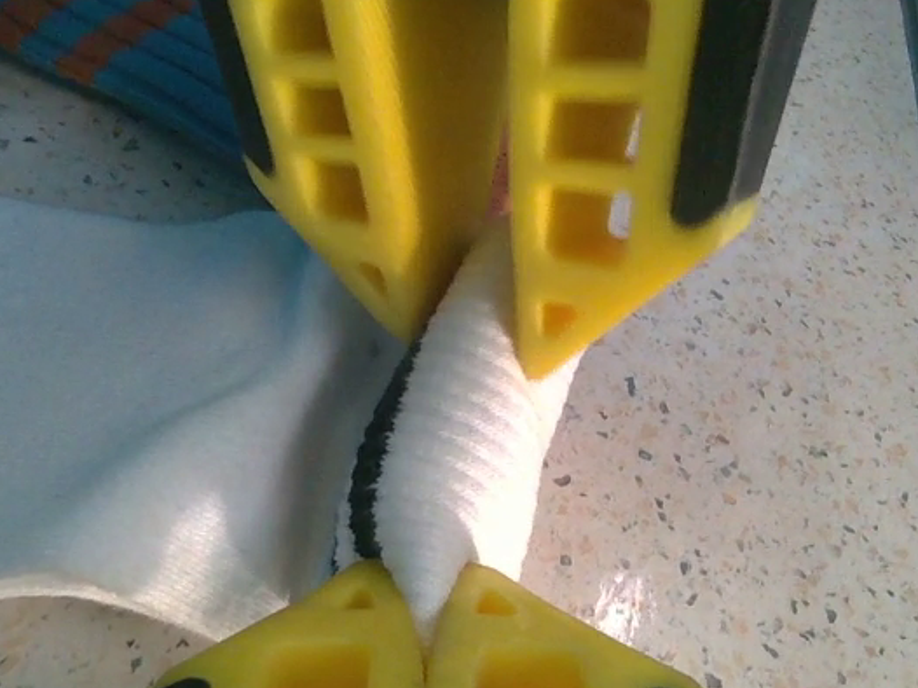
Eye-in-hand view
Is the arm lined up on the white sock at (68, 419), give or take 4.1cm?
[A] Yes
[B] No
B
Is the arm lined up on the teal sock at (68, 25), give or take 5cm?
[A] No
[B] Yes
A
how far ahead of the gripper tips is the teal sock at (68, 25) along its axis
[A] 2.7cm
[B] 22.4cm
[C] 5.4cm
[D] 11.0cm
D
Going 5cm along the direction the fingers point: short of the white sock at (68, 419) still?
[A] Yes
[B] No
B
